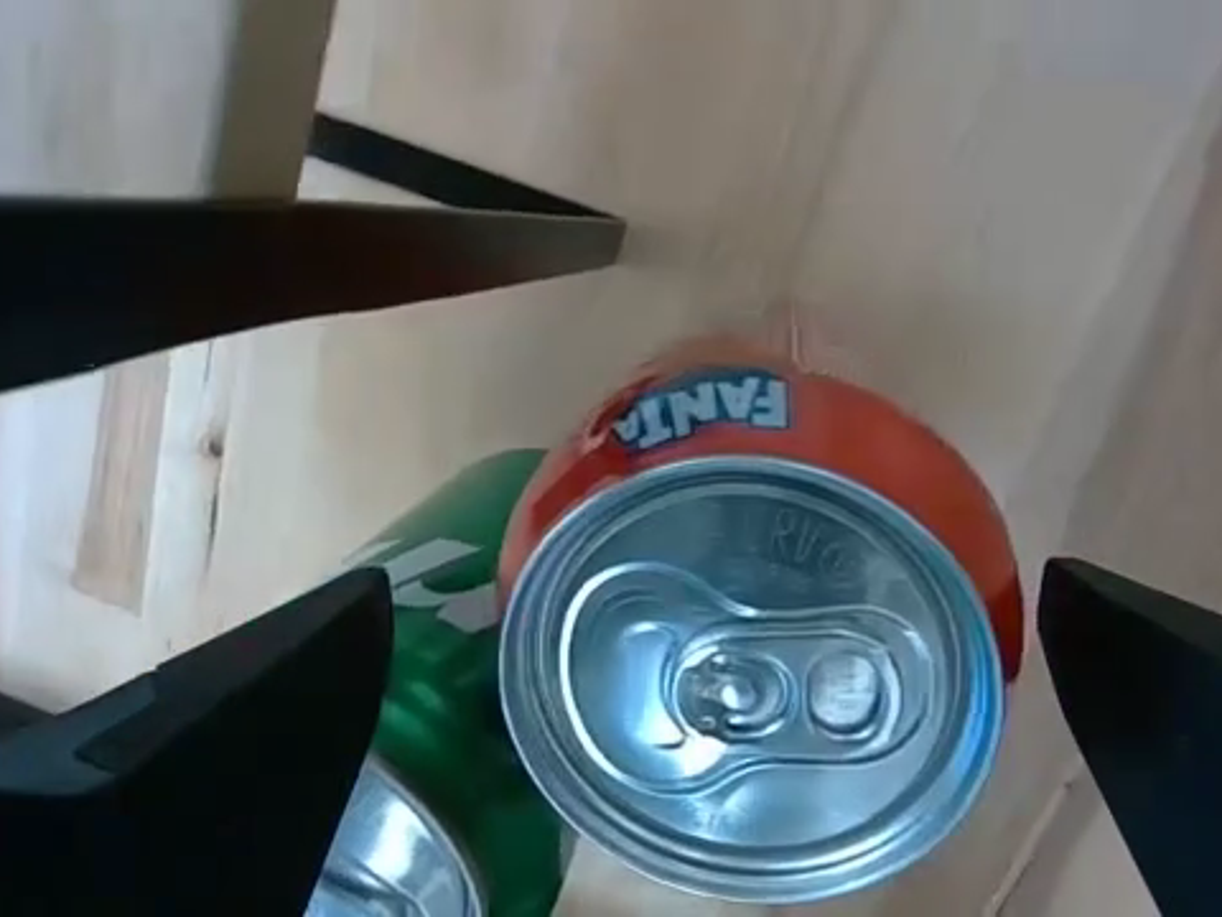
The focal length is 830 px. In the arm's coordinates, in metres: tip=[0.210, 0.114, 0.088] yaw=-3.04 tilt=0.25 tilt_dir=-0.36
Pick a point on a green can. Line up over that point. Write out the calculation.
Green can: pixel (434, 668)
Where the gripper would land: (705, 608)
Gap right in the image ≈ -0.034 m
Gap up in the image ≈ -0.007 m
Image right, in the arm's axes = (cos(yaw), sin(yaw)) = (cos(-3.04), sin(-3.04)) = (-0.995, -0.101)
Image up, in the arm's axes = (-sin(yaw), cos(yaw)) = (0.101, -0.995)
Move = gap right · image right + gap up · image up = -0.034 · (-0.995, -0.101) + (-0.007) · (0.101, -0.995) = (0.033, 0.010) m
Target = tip + move = (0.210, 0.114) + (0.033, 0.010) = (0.243, 0.124) m
Length of the move = √(0.033² + 0.010²) = 0.034 m
Lined up to begin with (within 0.02 m)? 0.034 ≥ 0.02, so no
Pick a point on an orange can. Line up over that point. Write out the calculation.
Orange can: pixel (757, 648)
Where the gripper would land: (705, 608)
Gap right in the image ≈ 0.009 m
Gap up in the image ≈ 0.006 m (as if seen from straight overhead; perspective puts the point's pixel below the landing spot)
Image right, in the arm's axes = (cos(yaw), sin(yaw)) = (cos(-3.04), sin(-3.04)) = (-0.995, -0.101)
Image up, in the arm's axes = (-sin(yaw), cos(yaw)) = (0.101, -0.995)
Move = gap right · image right + gap up · image up = 0.009 · (-0.995, -0.101) + 0.006 · (0.101, -0.995) = (-0.008, -0.007) m
Target = tip + move = (0.210, 0.114) + (-0.008, -0.007) = (0.202, 0.107) m
Length of the move = √((-0.008)² + (-0.007)²) = 0.011 m
Lined up to begin with (within 0.02 m)? 0.011 < 0.02, so yes
